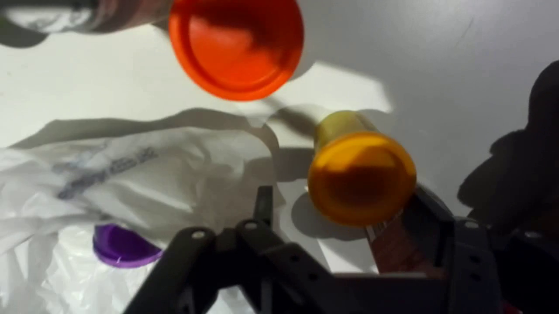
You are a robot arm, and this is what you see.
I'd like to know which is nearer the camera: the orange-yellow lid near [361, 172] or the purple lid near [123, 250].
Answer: The orange-yellow lid.
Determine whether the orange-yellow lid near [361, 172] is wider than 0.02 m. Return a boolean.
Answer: True
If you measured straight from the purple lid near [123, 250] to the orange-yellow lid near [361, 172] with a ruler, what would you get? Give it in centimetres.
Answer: 15.0 cm.
